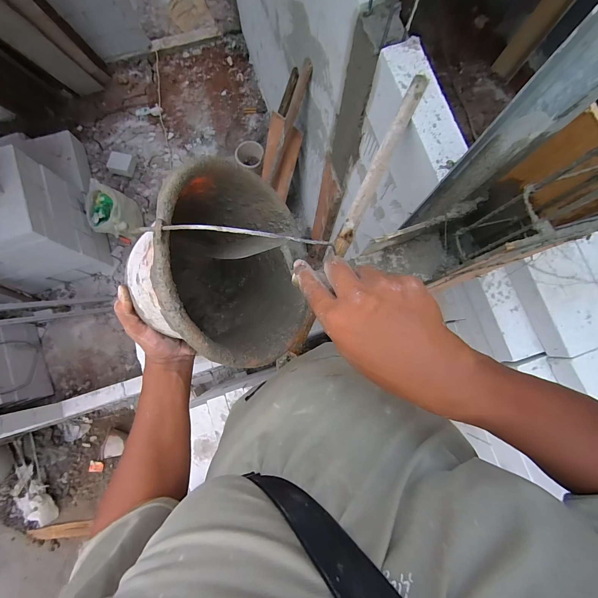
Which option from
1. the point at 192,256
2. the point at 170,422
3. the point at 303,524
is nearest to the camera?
the point at 303,524

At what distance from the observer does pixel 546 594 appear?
6.42 inches

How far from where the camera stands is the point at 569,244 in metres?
1.026

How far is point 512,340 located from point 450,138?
0.755 meters

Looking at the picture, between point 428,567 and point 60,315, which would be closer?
point 428,567

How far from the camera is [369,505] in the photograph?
0.219m

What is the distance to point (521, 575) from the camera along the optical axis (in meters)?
0.170

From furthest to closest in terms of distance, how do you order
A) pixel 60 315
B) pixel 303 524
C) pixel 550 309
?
pixel 60 315
pixel 550 309
pixel 303 524

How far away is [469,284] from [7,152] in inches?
101.15

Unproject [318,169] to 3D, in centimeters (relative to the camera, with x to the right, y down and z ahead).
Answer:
(11.4, -73.8, 169.7)

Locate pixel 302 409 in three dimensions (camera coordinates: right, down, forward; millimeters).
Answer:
(4, 130, 350)

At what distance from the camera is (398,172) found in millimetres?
868

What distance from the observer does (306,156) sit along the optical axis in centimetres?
184.2

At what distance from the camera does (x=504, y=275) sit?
3.552 feet

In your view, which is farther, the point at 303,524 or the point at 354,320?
the point at 354,320

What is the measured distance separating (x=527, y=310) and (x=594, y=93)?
0.897 m

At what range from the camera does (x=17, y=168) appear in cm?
176.5

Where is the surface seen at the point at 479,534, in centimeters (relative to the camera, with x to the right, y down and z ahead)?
(11.4, 15.0, 18.9)

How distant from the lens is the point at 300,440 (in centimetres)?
30.5

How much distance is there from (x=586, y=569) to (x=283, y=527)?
7.10 inches

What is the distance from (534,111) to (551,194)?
19.2 cm

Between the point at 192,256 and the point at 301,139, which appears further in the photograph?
the point at 301,139

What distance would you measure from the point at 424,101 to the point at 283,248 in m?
0.664
